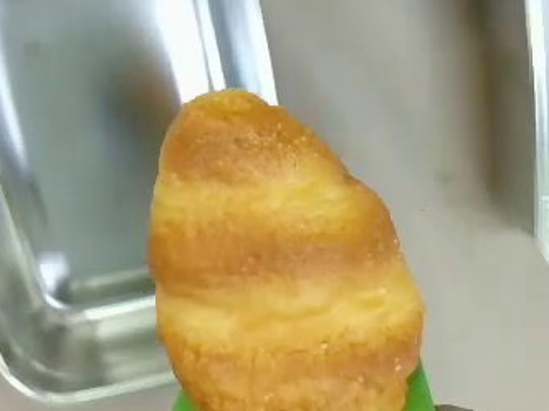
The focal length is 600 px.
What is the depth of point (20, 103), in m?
0.235
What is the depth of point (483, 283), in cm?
31.8
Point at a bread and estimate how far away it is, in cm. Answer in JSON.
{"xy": [283, 327], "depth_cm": 10.6}
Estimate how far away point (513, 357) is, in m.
0.344
